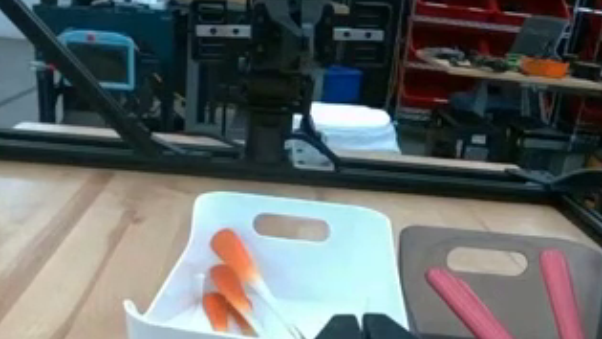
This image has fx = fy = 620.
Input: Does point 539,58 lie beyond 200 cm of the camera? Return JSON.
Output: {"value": true}
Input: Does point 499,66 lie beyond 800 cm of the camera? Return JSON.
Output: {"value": false}
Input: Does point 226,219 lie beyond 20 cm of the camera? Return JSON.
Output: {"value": true}
